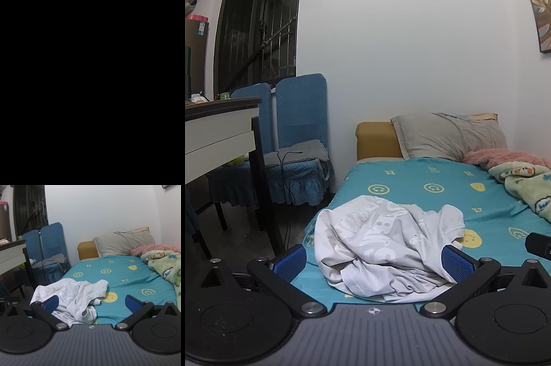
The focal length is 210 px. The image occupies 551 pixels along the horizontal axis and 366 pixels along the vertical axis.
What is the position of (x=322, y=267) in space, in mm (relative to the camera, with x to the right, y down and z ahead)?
(-76, 138, 320)

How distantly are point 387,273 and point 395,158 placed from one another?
890 millimetres

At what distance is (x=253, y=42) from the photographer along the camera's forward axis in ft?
3.979

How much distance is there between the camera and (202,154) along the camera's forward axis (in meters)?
0.436

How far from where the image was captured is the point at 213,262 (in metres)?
0.075

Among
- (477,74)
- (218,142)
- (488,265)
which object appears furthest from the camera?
(477,74)

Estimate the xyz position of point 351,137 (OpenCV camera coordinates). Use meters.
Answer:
(-0.109, -0.294, 1.338)

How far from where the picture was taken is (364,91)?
122.7 centimetres

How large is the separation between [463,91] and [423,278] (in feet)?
4.016

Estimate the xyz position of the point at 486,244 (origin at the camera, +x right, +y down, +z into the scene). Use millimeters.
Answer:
(279, 140, 424)

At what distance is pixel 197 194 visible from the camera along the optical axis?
4.309 ft

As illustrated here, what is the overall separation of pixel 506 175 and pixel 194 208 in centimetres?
206.2

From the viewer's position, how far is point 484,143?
40.78 inches

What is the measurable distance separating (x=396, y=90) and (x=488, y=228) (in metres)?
1.003

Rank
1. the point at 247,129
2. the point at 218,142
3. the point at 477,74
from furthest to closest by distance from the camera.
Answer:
the point at 477,74 → the point at 247,129 → the point at 218,142

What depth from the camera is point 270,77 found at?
1323 millimetres

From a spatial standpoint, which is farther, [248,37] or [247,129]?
[248,37]

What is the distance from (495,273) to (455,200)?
1.998 ft

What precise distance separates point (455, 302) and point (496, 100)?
1.472 metres

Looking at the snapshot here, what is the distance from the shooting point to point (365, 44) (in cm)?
111.6

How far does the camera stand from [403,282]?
30.2cm

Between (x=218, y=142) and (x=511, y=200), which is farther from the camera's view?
(x=511, y=200)

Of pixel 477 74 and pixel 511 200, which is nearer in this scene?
pixel 511 200
